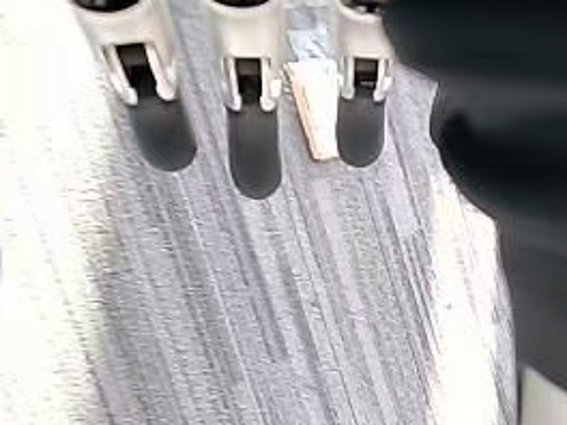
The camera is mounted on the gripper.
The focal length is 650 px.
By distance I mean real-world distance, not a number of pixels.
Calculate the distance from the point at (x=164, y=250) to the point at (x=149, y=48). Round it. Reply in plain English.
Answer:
Looks like 0.50 m.
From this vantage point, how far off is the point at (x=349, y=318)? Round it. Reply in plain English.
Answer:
That's 0.72 m.
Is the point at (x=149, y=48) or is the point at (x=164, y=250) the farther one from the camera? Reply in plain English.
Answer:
The point at (x=164, y=250) is the farther one.
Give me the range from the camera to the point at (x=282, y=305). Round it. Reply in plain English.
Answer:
Close to 0.68 m.
